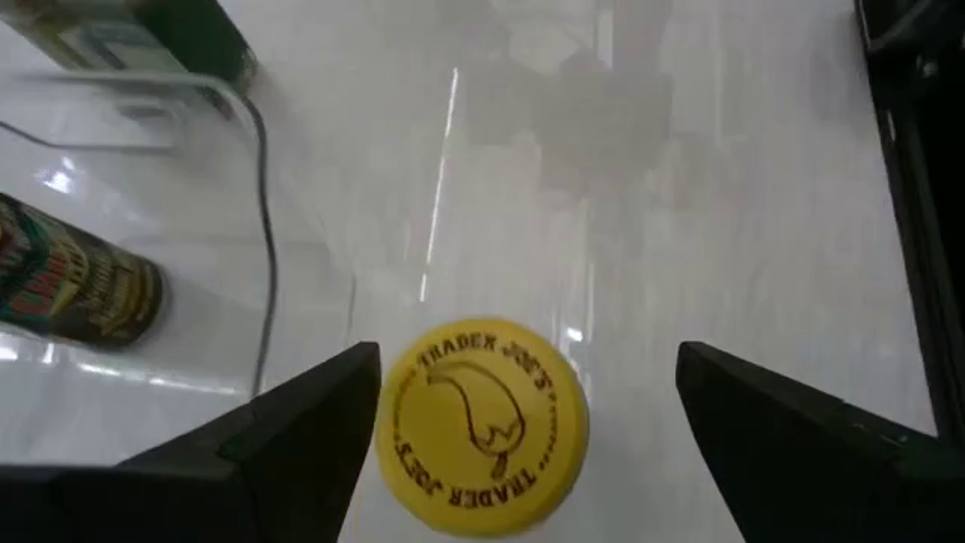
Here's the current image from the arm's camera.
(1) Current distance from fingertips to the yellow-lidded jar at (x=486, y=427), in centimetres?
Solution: It measures 1.7 centimetres.
